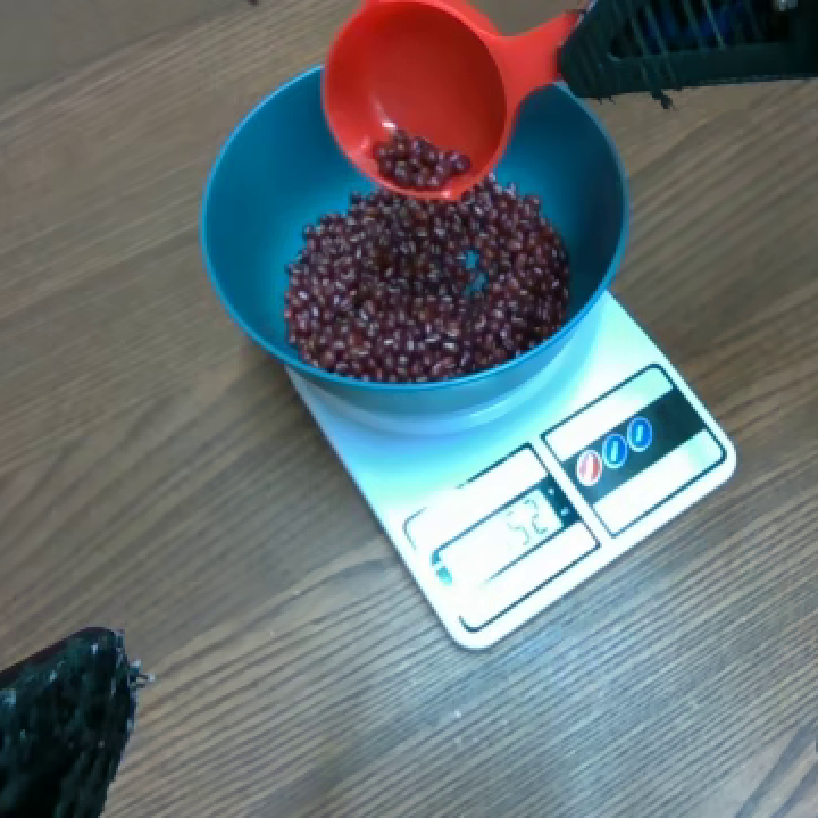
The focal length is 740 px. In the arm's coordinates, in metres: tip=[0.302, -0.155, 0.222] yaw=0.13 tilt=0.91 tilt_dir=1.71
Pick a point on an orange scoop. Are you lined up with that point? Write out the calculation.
Orange scoop: at (430, 76)
Going straight down, the gripper lands at: (490, 739)
Error right in the picture ~ -0.021 m
Error up in the picture ~ 0.195 m
Picture right, in the arm's axes = (cos(yaw), sin(yaw)) = (cos(0.13), sin(0.13)) = (0.992, 0.130)
Picture up, in the arm's axes = (-sin(yaw), cos(yaw)) = (-0.130, 0.992)
Move = error right * picture right + error up * picture up = -0.021 * (0.992, 0.130) + 0.195 * (-0.130, 0.992) = (-0.046, 0.191) m
New position = tip + move = (0.302, -0.155) + (-0.046, 0.191) = (0.256, 0.036) m
Length of the move = sqrt((-0.046)**2 + 0.191**2) = 0.196 m
Lined up (within 0.02 m)? 0.196 >= 0.02, so no
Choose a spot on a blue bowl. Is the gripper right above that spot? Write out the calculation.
Blue bowl: at (285, 178)
Going straight down, the gripper lands at: (490, 739)
Error right in the picture ~ -0.094 m
Error up in the picture ~ 0.227 m
Picture right, in the arm's axes = (cos(yaw), sin(yaw)) = (cos(0.13), sin(0.13)) = (0.992, 0.130)
Picture up, in the arm's axes = (-sin(yaw), cos(yaw)) = (-0.130, 0.992)
Move = error right * picture right + error up * picture up = -0.094 * (0.992, 0.130) + 0.227 * (-0.130, 0.992) = (-0.123, 0.213) m
New position = tip + move = (0.302, -0.155) + (-0.123, 0.213) = (0.179, 0.058) m
Length of the move = sqrt((-0.123)**2 + 0.213**2) = 0.246 m
Lined up (within 0.02 m)? 0.246 >= 0.02, so no
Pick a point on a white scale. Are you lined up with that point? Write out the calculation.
White scale: at (516, 489)
Going straight down, the gripper lands at: (490, 739)
Error right in the picture ~ 0.011 m
Error up in the picture ~ 0.101 m
Picture right, in the arm's axes = (cos(yaw), sin(yaw)) = (cos(0.13), sin(0.13)) = (0.992, 0.130)
Picture up, in the arm's axes = (-sin(yaw), cos(yaw)) = (-0.130, 0.992)
Move = error right * picture right + error up * picture up = 0.011 * (0.992, 0.130) + 0.101 * (-0.130, 0.992) = (-0.002, 0.102) m
New position = tip + move = (0.302, -0.155) + (-0.002, 0.102) = (0.300, -0.053) m
Length of the move = sqrt((-0.002)**2 + 0.102**2) = 0.102 m
Lined up (within 0.02 m)? 0.102 >= 0.02, so no
